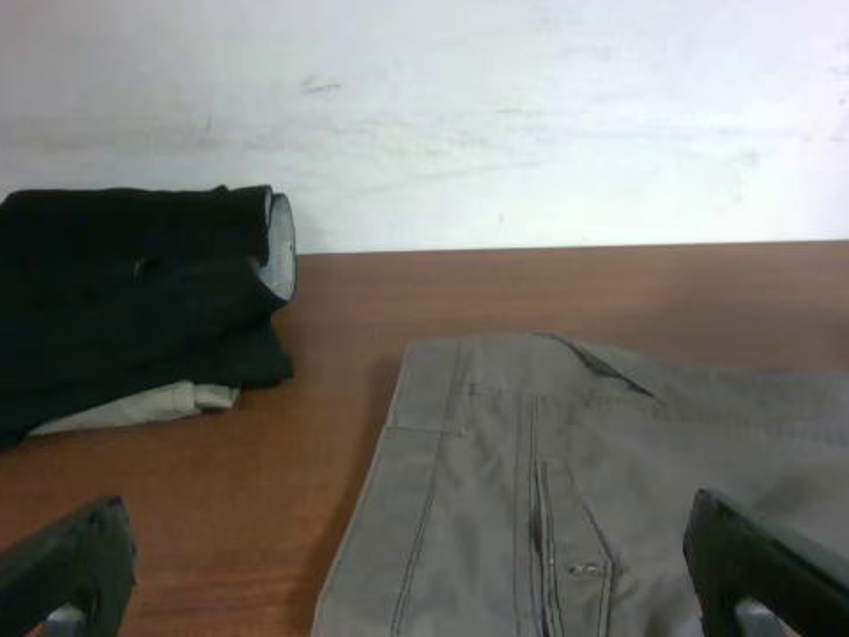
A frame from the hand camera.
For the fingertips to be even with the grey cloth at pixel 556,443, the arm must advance 22 centimeters.
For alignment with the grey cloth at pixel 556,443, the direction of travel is right.
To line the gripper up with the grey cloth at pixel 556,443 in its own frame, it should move 9 centimeters right and 16 centimeters down.
